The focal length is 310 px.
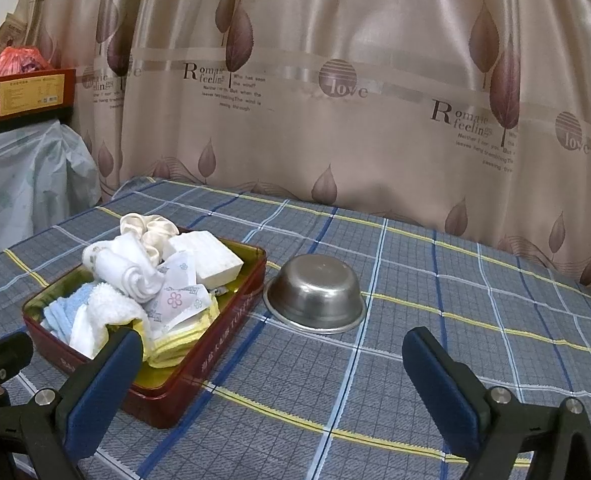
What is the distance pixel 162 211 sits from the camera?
554 mm

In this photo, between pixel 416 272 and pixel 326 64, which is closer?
pixel 416 272

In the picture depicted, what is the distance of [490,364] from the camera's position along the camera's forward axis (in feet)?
0.969

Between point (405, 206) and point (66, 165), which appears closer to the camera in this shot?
point (405, 206)

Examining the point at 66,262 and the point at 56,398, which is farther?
the point at 66,262

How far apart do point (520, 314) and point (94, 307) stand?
0.559m

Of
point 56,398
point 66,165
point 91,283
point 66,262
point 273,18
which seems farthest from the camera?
point 66,165

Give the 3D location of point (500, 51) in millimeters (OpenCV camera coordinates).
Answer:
(367, -325, 380)

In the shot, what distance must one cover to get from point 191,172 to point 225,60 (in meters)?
0.286

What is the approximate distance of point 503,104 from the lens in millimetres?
424

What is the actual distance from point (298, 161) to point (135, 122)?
0.401 metres

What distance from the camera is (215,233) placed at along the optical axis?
1.639ft

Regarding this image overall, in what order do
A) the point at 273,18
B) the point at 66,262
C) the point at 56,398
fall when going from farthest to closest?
the point at 273,18, the point at 66,262, the point at 56,398

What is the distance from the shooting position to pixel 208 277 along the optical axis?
1.030ft

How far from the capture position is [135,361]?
9.0cm

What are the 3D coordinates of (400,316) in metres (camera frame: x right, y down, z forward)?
(0.131, 0.095, 0.365)

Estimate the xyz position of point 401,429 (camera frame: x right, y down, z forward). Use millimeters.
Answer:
(92, 159, 217)

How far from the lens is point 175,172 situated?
739 mm

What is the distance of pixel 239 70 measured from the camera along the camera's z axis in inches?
21.91

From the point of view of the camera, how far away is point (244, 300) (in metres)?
0.314

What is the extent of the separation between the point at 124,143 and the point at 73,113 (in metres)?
0.383

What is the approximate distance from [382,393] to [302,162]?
477mm

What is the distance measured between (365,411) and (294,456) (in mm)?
77
